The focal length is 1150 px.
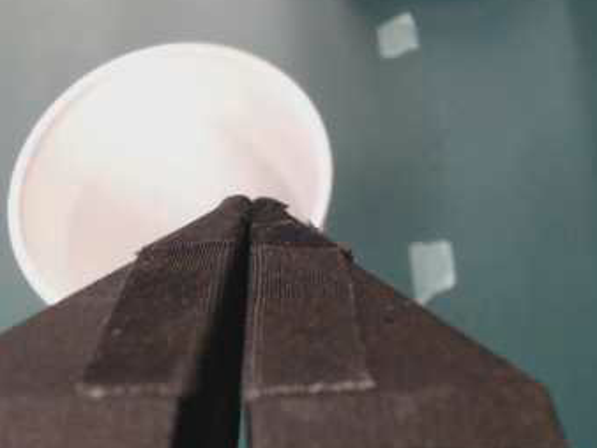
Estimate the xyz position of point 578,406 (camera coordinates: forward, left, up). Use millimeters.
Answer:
(308, -75, -49)

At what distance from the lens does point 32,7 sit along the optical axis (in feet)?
1.29

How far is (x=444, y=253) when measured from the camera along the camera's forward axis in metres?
0.33

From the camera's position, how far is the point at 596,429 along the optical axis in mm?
305

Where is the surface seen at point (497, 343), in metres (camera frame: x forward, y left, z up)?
(0.318, -0.055, -0.033)

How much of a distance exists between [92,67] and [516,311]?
160 millimetres

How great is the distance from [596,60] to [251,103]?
119 mm

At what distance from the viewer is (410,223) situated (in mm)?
338

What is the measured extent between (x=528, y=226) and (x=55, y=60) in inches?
6.50

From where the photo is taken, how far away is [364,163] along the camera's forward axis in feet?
1.14

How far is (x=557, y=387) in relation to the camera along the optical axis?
1.020ft

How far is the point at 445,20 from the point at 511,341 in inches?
4.30

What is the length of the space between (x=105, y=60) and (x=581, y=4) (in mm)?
155

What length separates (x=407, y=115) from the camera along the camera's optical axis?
1.158ft

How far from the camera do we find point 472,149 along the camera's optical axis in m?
0.34

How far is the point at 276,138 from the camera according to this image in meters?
0.30

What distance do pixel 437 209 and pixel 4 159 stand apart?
0.457 feet

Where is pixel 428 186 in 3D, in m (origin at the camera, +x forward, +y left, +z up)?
(0.342, -0.039, 0.011)
